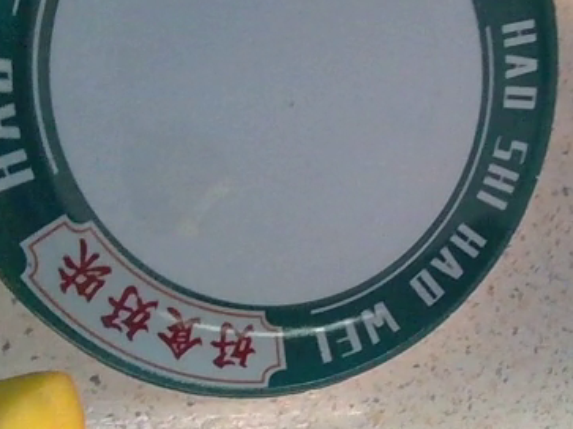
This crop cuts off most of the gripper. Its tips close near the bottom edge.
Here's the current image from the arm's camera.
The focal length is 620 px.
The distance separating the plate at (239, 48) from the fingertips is 4.4 inches.
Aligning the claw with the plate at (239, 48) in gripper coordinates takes 1.6 inches to the left and 1.2 inches up.
